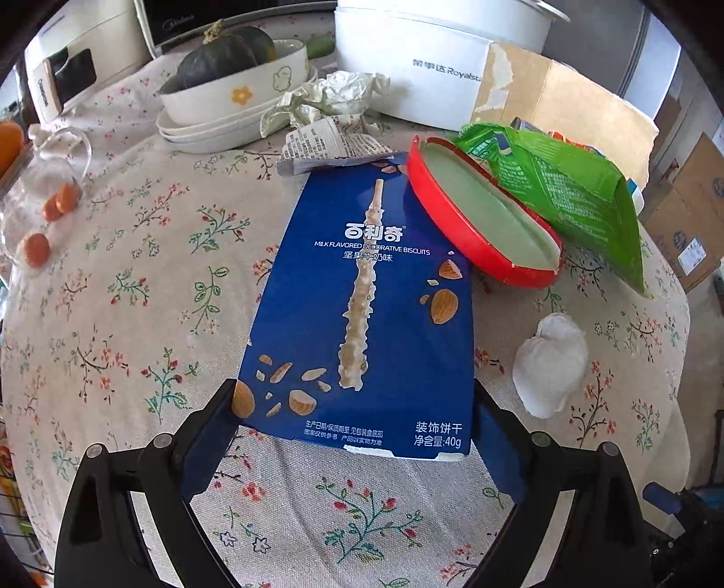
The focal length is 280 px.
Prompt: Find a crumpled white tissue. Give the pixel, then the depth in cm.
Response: 549,362, 11.0 centimetres

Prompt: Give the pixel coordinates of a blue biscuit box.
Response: 362,289

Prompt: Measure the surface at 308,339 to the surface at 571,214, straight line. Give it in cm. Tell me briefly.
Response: About 15.6 centimetres, straight-line.

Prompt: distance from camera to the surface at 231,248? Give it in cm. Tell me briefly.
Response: 16.9 centimetres.

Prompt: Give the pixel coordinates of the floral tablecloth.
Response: 135,294

